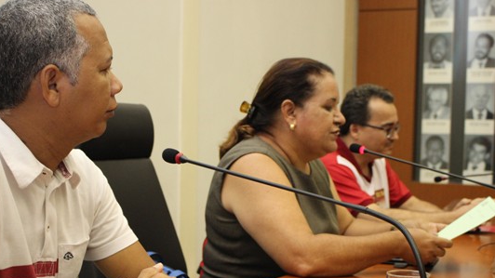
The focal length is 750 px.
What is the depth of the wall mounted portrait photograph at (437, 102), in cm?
525.4
